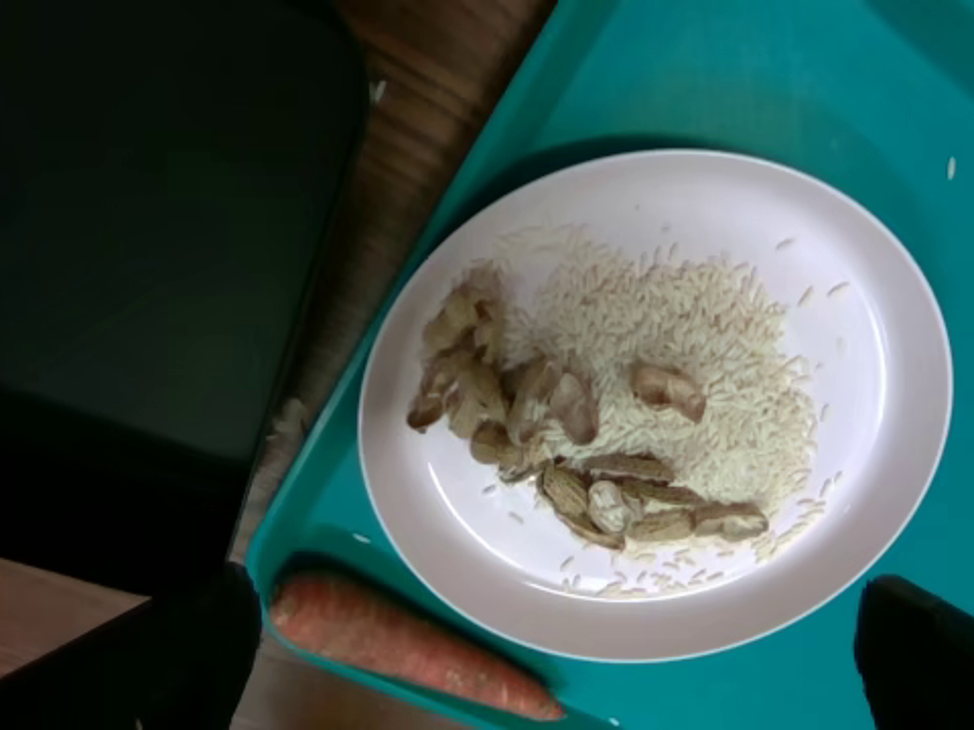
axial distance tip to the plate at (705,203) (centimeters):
12.1
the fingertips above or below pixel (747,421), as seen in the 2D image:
below
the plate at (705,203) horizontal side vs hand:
right
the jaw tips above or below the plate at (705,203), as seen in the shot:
below
